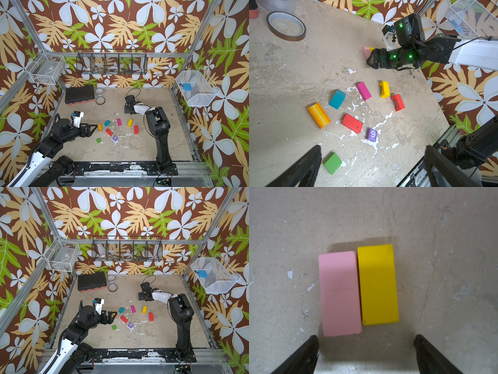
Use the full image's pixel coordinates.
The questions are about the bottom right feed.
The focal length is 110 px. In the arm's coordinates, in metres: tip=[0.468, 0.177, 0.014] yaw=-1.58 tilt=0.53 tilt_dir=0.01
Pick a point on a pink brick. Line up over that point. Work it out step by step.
Pink brick: at (340, 293)
Spot straight below the gripper: (365, 339)
Gap right in the image ≈ -0.019 m
Gap up in the image ≈ 0.039 m
Image right, in the arm's axes = (cos(yaw), sin(yaw)) = (cos(-1.58), sin(-1.58)) = (-0.009, -1.000)
Image up, in the arm's axes = (-sin(yaw), cos(yaw)) = (1.000, -0.009)
Move = gap right × image right + gap up × image up = -0.019 × (-0.009, -1.000) + 0.039 × (1.000, -0.009) = (0.039, 0.019) m
New position = tip + move = (0.468, 0.177) + (0.039, 0.019) = (0.507, 0.196) m
Length of the move = √(0.039² + 0.019²) = 0.043 m
Already lined up (within 0.02 m)? 0.043 ≥ 0.02, so no
